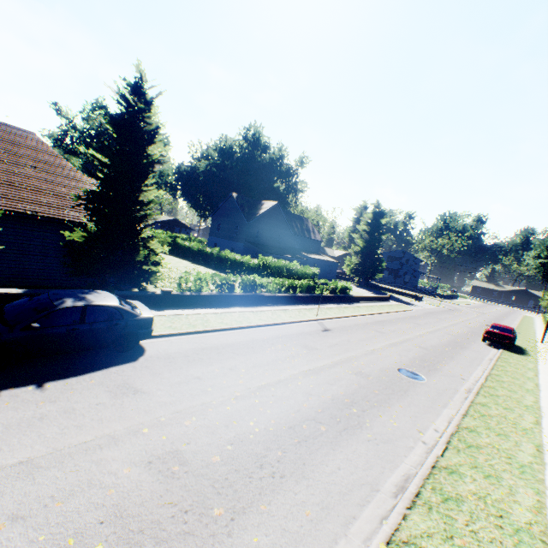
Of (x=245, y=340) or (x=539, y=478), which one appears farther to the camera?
(x=245, y=340)

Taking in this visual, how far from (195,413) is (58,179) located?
15.4 meters

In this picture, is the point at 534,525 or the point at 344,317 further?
the point at 344,317

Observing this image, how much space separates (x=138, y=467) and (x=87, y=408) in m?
2.10

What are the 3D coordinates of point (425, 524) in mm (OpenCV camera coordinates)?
(2654, 4374, 4785)

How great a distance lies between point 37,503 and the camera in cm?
397

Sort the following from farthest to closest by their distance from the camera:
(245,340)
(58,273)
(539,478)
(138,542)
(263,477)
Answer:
(58,273) > (245,340) > (539,478) > (263,477) > (138,542)

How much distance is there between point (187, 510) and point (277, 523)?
4.73 ft

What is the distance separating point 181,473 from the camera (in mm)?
4906

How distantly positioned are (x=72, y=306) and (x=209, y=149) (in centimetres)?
6315

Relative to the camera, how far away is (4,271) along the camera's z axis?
41.3 feet

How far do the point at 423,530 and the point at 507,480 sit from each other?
10.9 ft

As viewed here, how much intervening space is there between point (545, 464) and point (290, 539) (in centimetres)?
766

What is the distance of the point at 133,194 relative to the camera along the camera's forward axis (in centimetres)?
1325

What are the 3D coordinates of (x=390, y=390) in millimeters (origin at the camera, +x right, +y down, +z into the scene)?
(4279, 4248, 10031)

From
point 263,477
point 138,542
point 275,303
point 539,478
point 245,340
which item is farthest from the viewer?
point 275,303

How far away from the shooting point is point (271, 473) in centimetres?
533

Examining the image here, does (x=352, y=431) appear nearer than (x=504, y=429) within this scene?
Yes

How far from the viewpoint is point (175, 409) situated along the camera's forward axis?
21.5 ft

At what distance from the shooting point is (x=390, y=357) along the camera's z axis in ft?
44.9

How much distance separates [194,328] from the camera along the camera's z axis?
11.9 m

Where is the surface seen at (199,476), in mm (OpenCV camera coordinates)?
(-1334, 3646, 4934)

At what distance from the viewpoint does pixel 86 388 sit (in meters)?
6.68
